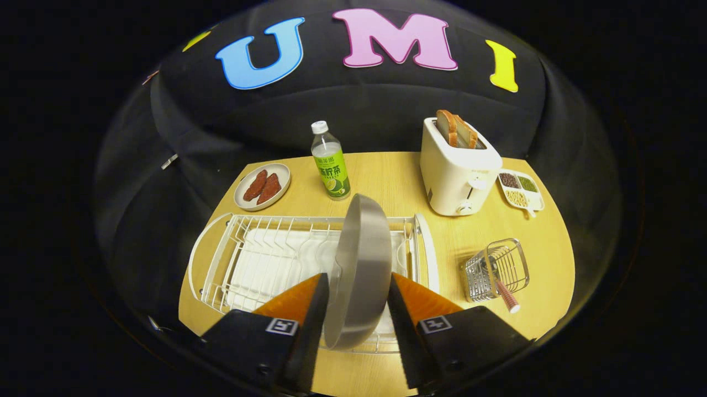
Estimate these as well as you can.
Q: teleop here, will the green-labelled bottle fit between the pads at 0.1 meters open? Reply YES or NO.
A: YES
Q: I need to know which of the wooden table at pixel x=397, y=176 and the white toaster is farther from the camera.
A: the wooden table
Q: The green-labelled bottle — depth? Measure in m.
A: approximately 0.331 meters
